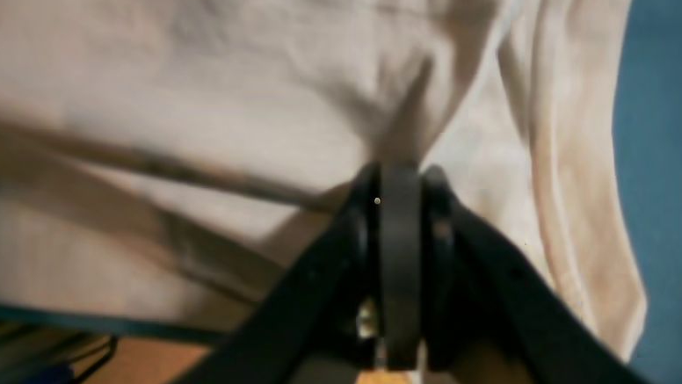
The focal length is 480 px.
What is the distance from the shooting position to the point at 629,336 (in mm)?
150

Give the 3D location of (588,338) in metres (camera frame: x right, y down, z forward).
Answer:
(0.035, 0.021, 0.062)

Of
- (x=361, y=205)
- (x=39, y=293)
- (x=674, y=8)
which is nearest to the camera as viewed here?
(x=361, y=205)

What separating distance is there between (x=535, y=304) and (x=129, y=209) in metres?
0.153

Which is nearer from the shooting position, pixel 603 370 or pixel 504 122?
pixel 603 370

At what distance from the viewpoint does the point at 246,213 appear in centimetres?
16.2

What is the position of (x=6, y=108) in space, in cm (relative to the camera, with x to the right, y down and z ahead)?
(-10.4, -2.6, 17.1)

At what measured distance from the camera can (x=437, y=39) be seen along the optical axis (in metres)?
0.153

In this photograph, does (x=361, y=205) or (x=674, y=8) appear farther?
(x=674, y=8)

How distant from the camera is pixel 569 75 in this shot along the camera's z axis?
151 mm

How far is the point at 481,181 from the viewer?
6.09 inches

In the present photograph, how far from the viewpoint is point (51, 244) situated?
7.71 inches

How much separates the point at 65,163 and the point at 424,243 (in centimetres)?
14.0

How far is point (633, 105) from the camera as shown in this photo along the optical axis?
15.0cm

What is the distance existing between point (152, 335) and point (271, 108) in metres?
0.098

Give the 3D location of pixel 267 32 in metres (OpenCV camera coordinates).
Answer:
(-0.022, -0.051, 0.163)

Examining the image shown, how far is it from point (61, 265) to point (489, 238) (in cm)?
17.1

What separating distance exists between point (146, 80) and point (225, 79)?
0.083ft

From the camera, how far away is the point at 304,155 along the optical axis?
0.160 meters

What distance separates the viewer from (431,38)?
154mm

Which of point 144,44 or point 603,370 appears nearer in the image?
point 603,370

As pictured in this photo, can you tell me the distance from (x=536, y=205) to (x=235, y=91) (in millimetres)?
107

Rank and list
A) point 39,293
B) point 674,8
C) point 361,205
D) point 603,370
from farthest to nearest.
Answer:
point 39,293 → point 674,8 → point 361,205 → point 603,370
